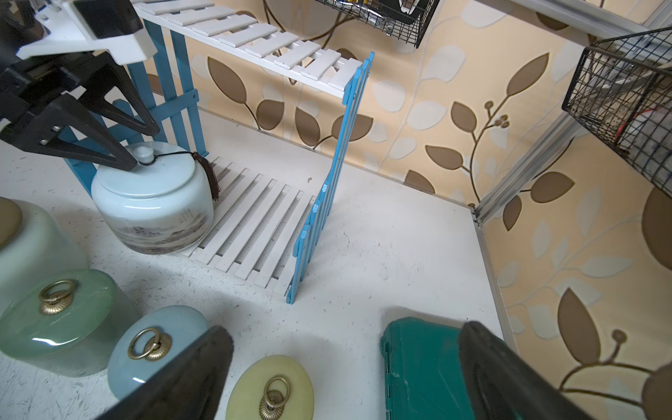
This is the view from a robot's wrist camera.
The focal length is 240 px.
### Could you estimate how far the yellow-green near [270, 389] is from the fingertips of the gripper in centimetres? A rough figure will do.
19 centimetres

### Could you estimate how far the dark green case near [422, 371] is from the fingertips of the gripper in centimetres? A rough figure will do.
28 centimetres

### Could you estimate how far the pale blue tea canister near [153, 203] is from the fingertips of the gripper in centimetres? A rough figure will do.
30 centimetres

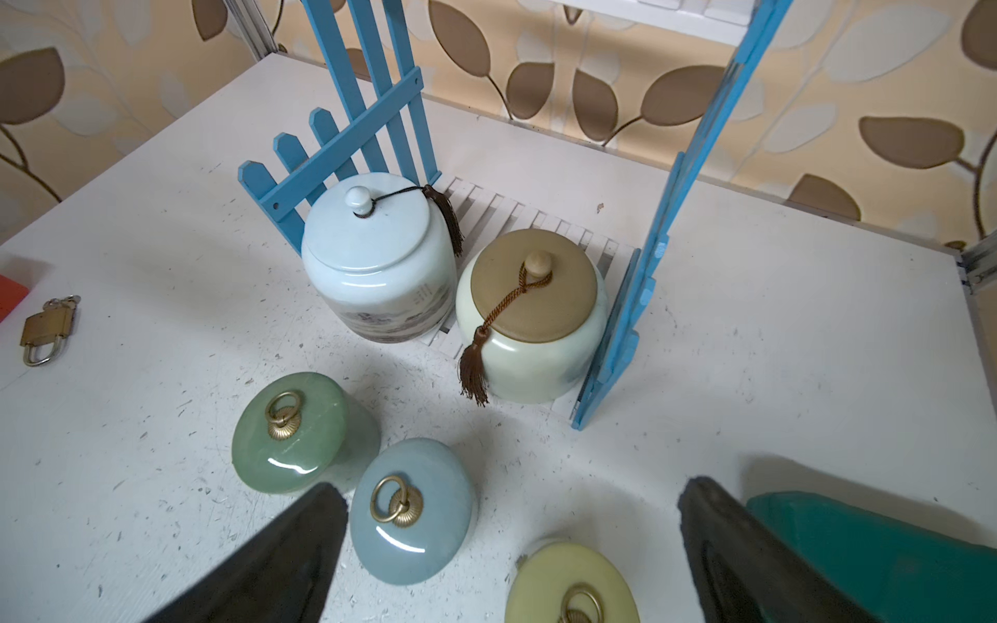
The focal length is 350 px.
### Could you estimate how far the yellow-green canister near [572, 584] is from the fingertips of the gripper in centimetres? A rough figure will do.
16 centimetres

